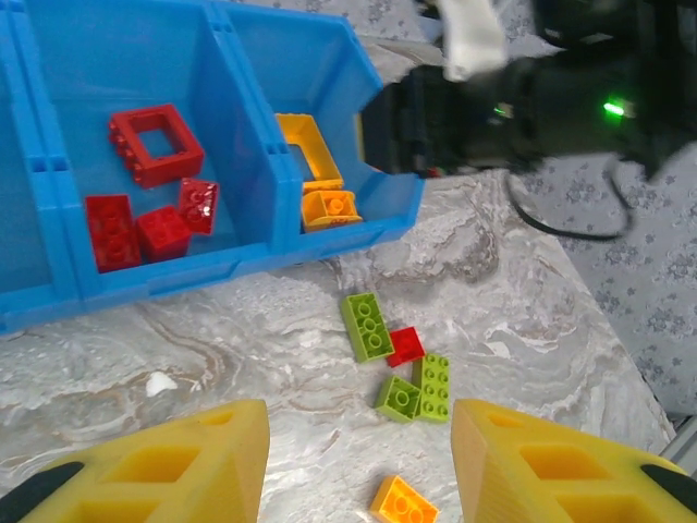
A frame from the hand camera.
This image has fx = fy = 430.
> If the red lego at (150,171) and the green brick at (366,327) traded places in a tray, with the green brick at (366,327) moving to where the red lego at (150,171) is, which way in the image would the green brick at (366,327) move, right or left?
left
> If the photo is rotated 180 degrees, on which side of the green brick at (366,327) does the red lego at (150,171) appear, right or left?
right
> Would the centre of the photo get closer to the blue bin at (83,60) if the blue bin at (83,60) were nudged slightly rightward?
yes
